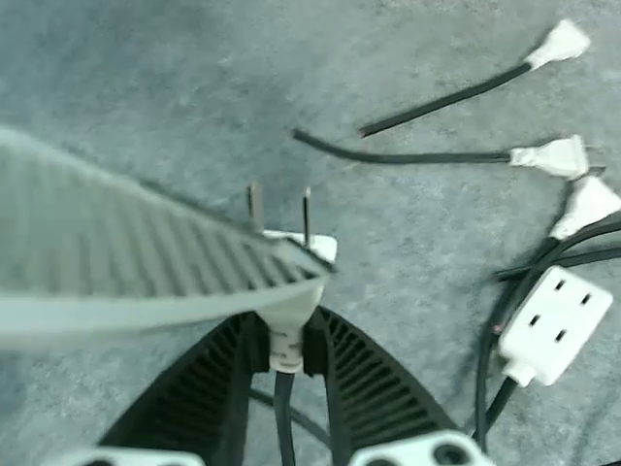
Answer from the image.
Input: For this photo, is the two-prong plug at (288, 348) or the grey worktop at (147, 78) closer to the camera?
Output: the two-prong plug
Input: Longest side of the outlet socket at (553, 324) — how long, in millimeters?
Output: ~57 mm
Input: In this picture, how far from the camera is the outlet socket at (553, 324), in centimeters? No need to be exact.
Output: ~20 cm
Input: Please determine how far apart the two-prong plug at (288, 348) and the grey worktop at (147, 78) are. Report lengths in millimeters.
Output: ~192 mm
